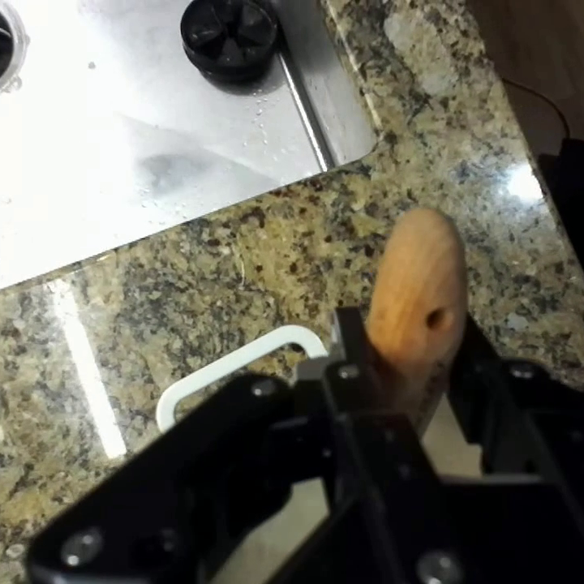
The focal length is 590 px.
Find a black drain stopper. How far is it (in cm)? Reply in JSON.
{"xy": [227, 27], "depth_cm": 52.3}
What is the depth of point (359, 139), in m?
0.424
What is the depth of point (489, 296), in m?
0.375
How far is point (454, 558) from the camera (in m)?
0.070
